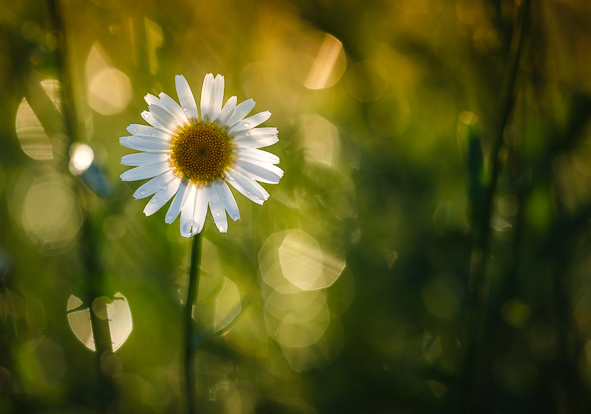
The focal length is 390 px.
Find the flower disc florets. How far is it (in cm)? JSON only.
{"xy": [201, 152], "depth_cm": 10.3}
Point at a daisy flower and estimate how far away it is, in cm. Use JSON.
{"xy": [200, 155], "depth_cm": 10.3}
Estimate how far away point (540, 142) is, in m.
0.130
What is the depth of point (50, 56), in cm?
10.6
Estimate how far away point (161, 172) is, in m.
0.100
